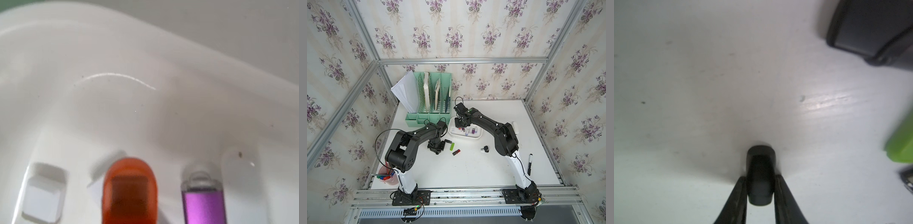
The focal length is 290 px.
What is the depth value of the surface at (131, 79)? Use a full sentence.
The distance between the lens and the surface at (131, 79) is 13.1 cm.
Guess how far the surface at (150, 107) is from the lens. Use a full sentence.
The camera sees the surface at (150, 107) at a depth of 13.3 cm.
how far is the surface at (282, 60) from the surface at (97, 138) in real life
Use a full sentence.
The vector from the surface at (97, 138) to the surface at (282, 60) has a length of 8.7 cm.
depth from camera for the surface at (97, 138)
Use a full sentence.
The distance between the camera and the surface at (97, 138) comes out to 13.5 cm.
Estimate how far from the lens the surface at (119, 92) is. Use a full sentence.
The picture puts the surface at (119, 92) at a depth of 13.2 cm.
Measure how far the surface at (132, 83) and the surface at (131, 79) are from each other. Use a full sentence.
The surface at (131, 79) lies at a distance from the surface at (132, 83) of about 0.2 cm.
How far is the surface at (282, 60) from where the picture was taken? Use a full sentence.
The distance between the lens and the surface at (282, 60) is 12.8 cm.
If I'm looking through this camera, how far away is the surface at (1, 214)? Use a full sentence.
The picture puts the surface at (1, 214) at a depth of 14.1 cm.
